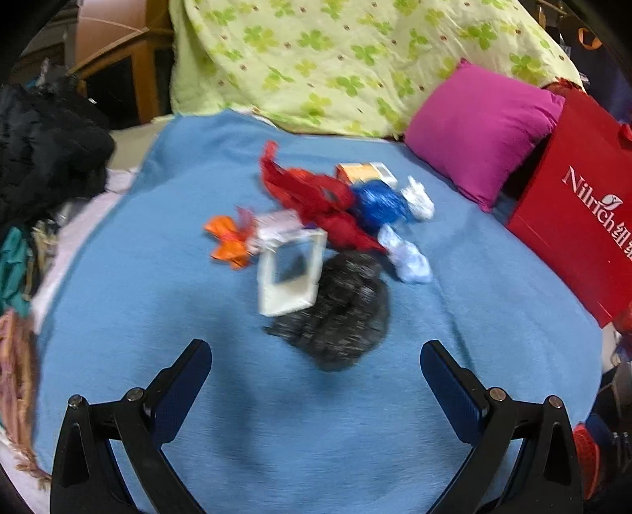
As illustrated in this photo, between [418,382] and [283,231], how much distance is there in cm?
21.4

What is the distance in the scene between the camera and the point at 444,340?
206 millimetres

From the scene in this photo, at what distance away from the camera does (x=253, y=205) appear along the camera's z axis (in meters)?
0.348

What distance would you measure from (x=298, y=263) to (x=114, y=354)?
0.744 feet

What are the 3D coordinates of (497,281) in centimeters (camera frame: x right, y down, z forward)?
(24.9, 3.0, 26.9)

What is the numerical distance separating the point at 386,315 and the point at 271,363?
0.102 m

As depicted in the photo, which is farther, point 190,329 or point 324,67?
point 324,67

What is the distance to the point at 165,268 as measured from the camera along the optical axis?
253mm

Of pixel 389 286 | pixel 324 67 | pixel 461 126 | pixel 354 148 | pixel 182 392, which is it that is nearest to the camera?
pixel 182 392

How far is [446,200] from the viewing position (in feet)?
1.336

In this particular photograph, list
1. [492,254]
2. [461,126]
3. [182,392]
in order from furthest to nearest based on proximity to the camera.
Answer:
[461,126] > [492,254] > [182,392]

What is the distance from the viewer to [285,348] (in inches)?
7.88

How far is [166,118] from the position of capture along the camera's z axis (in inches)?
23.53

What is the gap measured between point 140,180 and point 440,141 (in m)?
0.676

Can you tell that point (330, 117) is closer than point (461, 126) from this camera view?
No

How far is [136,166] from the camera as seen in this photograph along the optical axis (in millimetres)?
462

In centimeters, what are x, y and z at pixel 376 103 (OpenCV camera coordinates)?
(21.4, -54.4, 72.8)

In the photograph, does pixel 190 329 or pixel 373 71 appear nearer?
pixel 190 329

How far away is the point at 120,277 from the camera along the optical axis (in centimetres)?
23.7

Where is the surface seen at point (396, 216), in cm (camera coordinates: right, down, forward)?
(8.6, -4.4, 25.1)

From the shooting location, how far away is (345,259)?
212mm

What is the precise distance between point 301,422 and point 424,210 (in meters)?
0.301

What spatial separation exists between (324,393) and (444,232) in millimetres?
279
